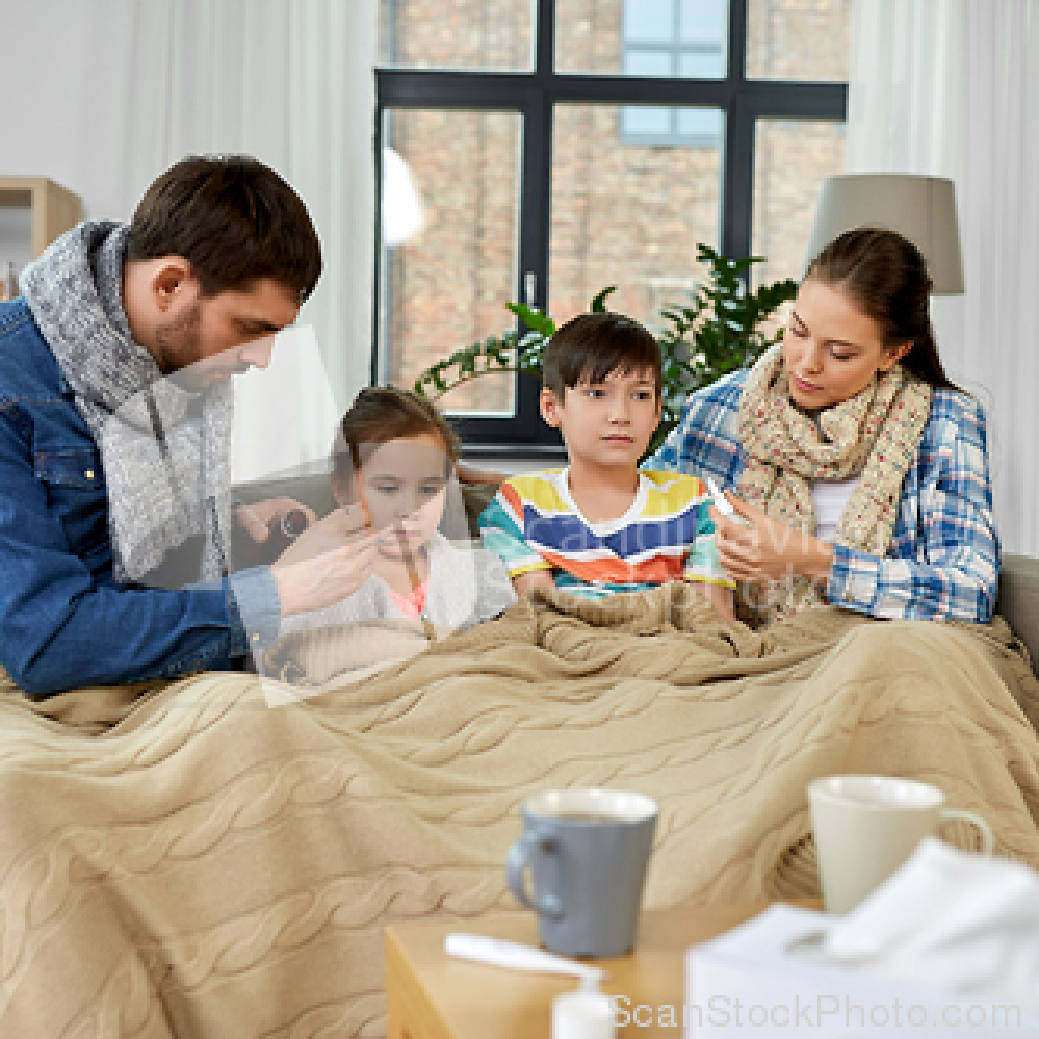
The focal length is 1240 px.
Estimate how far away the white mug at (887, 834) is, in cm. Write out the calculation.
Opposite edges: (814, 845), (994, 845)
Physical span ≈ 10.7 cm
Apparent span = 994 - 814 = 180 px
Depth = focal length * physical span / apparent span = 1240 * 10.7 / 180 = 73.7 cm
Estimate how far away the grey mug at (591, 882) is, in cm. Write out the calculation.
Opposite edges: (581, 788), (581, 957)
Physical span ≈ 10.1 cm
Apparent span = 957 - 788 = 169 px
Depth = focal length * physical span / apparent span = 1240 * 10.1 / 169 = 74.1 cm
